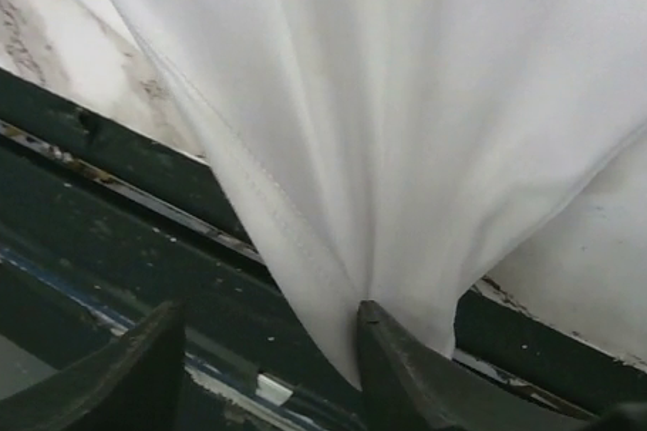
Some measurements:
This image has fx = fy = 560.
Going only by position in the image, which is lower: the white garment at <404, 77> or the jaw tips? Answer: The jaw tips are lower in the image.
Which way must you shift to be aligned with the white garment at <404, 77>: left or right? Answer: Right for the white garment at <404, 77>.
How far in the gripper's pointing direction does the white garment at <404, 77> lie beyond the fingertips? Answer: I'd say 2.0 in.
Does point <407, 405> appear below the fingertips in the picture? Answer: Yes.
